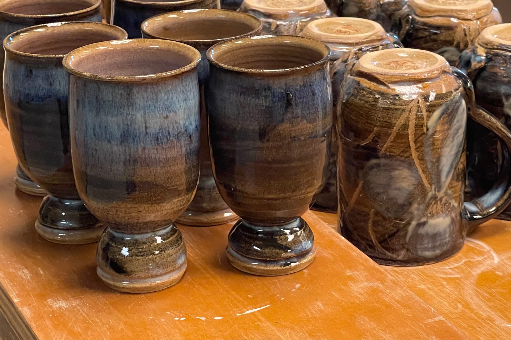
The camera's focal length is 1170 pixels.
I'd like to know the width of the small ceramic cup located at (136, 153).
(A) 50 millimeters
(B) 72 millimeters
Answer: (B) 72 millimeters
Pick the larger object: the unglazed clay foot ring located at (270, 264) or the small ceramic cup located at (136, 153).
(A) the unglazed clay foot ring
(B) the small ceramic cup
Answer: (B) the small ceramic cup
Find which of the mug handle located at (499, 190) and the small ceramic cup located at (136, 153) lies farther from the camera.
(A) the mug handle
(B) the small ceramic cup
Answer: (A) the mug handle
